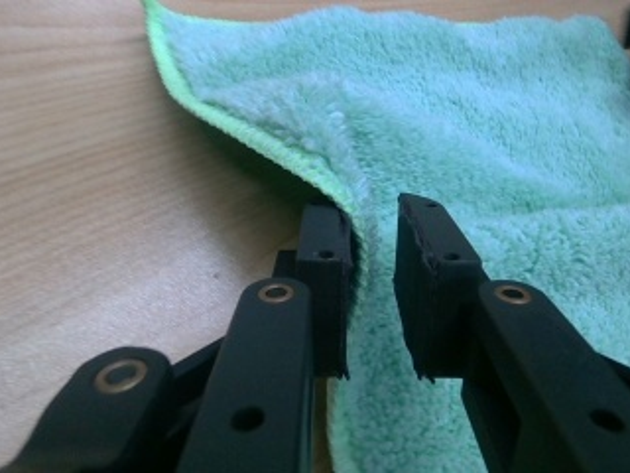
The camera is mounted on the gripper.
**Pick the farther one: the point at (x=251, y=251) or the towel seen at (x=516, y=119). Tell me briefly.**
The towel seen at (x=516, y=119), I'd say.

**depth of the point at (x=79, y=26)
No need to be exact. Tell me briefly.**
Approximately 146 mm.

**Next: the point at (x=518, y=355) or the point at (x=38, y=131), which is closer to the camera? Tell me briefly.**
The point at (x=518, y=355), I think.

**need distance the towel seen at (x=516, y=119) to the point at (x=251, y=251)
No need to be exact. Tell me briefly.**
Estimated: 131 mm.

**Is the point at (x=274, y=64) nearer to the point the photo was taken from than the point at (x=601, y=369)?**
Nope

